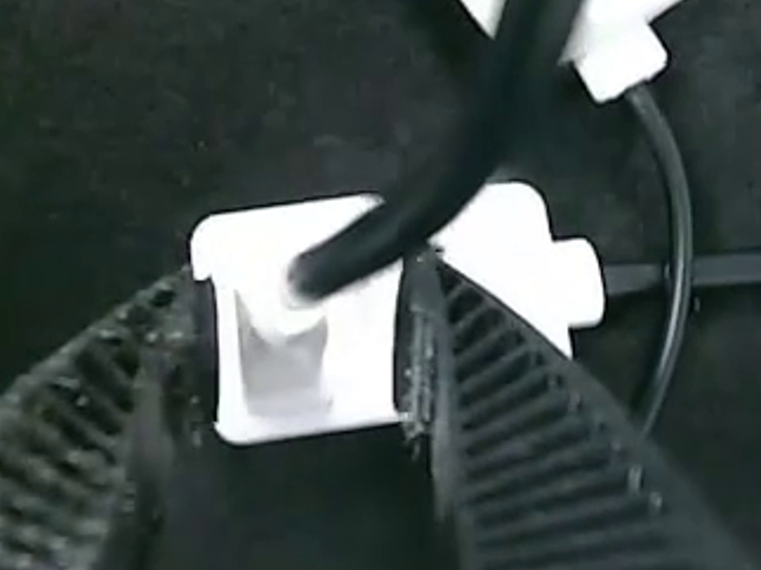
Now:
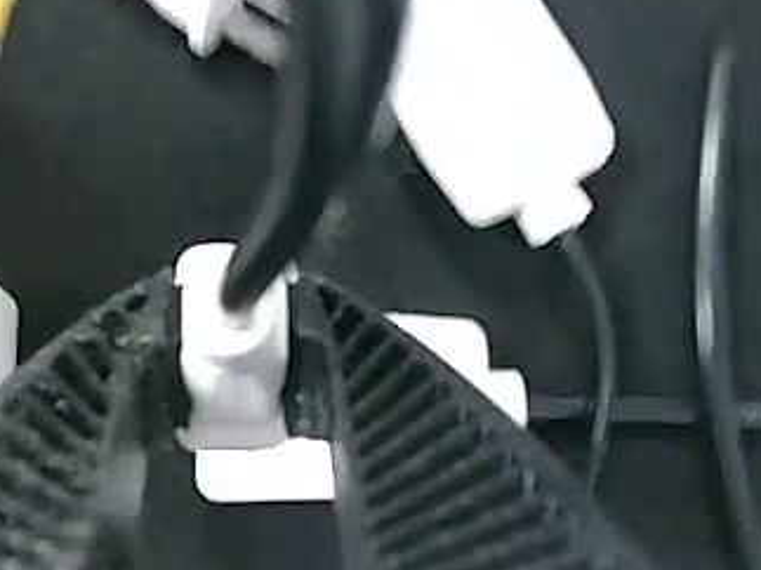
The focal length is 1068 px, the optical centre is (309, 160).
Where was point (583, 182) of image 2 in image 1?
[654, 20]
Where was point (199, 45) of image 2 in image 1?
out of view
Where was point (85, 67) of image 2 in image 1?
out of view
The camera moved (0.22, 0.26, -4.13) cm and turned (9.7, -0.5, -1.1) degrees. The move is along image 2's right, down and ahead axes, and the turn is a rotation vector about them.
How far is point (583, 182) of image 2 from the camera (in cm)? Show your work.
Same point in image 1: (654, 20)
Lens distortion: small
Corrected for the turn = (654, 20) rotated by (-9.7, 0.5, 1.1) degrees = (663, 208)
Disparity in x = 663 - 583 = 80 px
Pixels from centre = 663 - 309 = 354 px
Depth = (focal length * move right - pixels from centre * move ahead) / disparity = (1068 * 0.22 - 354 * (-4.13)) / 80 = (234.96 - (-1462.02)) / 80 = 1696.98 / 80 = 21.2 cm
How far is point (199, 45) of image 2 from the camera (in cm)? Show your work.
Same point in image 1: out of view, so can't triangulate
Depth: about 21.0 cm
